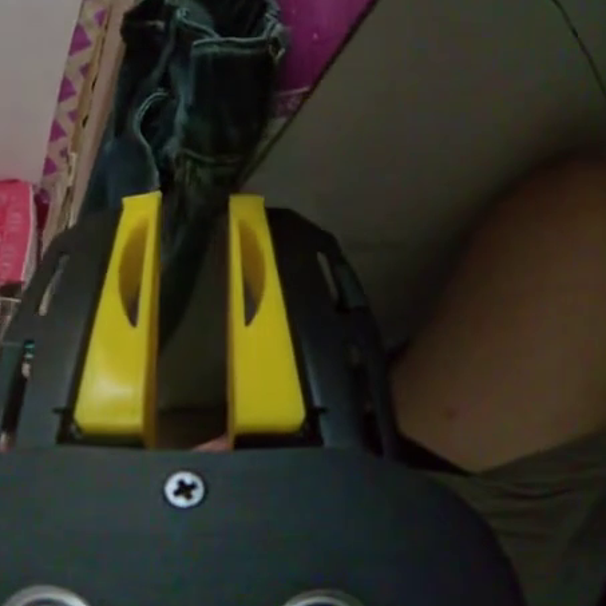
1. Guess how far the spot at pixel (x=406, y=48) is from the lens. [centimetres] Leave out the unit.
14.1
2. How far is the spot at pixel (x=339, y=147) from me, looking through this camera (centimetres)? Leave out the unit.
18.7
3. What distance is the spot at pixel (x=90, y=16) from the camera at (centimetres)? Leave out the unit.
149.8
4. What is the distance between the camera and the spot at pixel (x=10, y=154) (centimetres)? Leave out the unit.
223.1
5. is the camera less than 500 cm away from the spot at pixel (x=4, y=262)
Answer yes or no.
Yes
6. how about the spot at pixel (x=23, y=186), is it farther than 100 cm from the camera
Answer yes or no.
Yes
